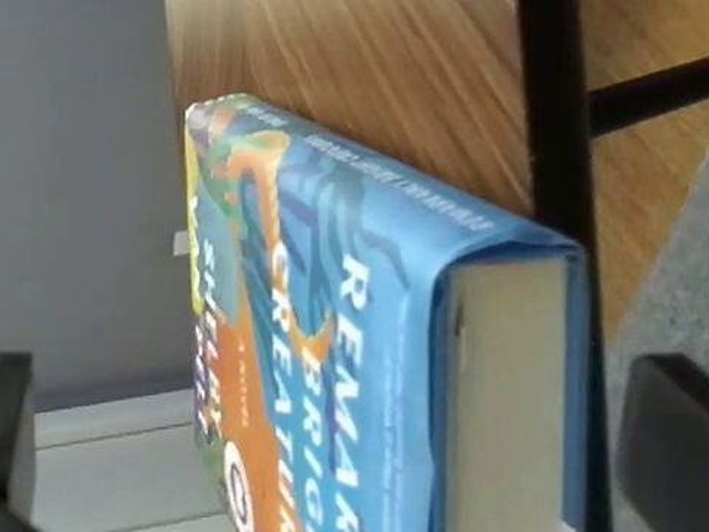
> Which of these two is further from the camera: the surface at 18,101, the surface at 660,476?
surface at 18,101
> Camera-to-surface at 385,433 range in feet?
0.8
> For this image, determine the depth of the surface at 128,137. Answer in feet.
7.9
